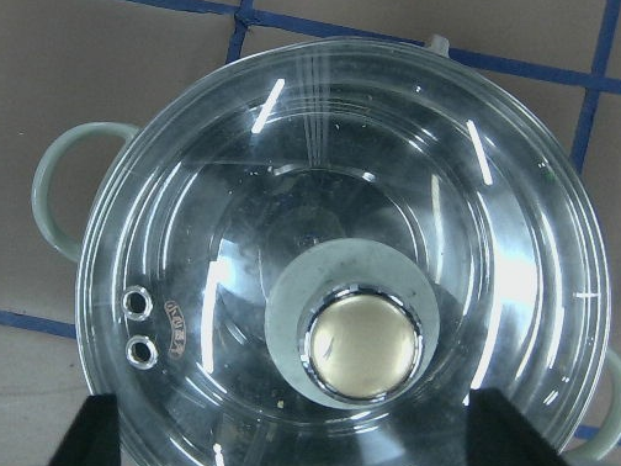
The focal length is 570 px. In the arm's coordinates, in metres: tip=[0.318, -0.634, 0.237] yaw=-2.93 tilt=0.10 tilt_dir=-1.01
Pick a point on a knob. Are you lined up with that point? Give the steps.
Knob: pixel (362, 340)
Going straight down, the gripper lands at: (284, 348)
Gap right in the image ≈ 0.027 m
Gap up in the image ≈ 0.007 m
Image right, in the arm's axes = (cos(yaw), sin(yaw)) = (cos(-2.93), sin(-2.93)) = (-0.978, -0.210)
Image up, in the arm's axes = (-sin(yaw), cos(yaw)) = (0.210, -0.978)
Move = gap right × image right + gap up × image up = 0.027 × (-0.978, -0.210) + 0.007 × (0.210, -0.978) = (-0.025, -0.013) m
Target = tip + move = (0.318, -0.634) + (-0.025, -0.013) = (0.293, -0.647) m
Distance to move = √((-0.025)² + (-0.013)²) = 0.028 m
Lined up (within 0.02 m)? 0.028 ≥ 0.02, so no
